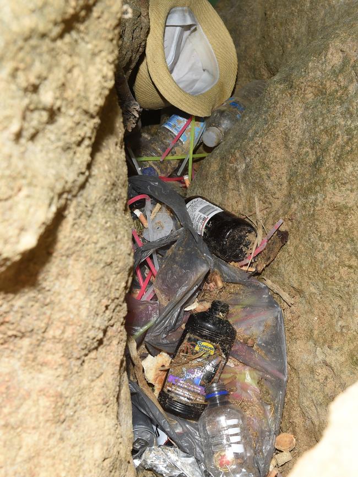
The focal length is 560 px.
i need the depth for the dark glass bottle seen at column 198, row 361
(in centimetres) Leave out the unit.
80.4
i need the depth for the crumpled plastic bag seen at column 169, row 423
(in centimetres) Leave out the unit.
79.7
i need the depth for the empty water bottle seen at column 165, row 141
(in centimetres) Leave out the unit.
104.7
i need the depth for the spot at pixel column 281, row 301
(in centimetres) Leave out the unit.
83.8
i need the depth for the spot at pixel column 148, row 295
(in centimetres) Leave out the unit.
87.2
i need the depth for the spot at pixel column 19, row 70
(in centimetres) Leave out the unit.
48.7
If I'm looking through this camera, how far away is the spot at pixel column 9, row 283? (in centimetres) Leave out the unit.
53.8
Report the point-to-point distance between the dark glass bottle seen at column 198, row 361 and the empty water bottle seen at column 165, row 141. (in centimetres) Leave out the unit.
43.9
